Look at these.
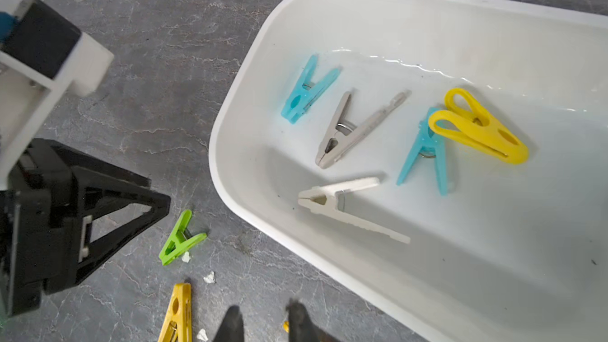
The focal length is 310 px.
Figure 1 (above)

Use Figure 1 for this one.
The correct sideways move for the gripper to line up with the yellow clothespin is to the right.
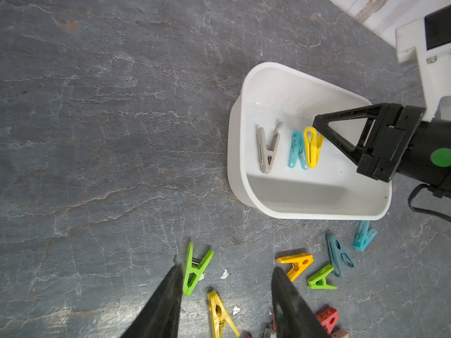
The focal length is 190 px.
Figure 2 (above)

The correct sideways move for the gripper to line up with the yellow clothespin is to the right.
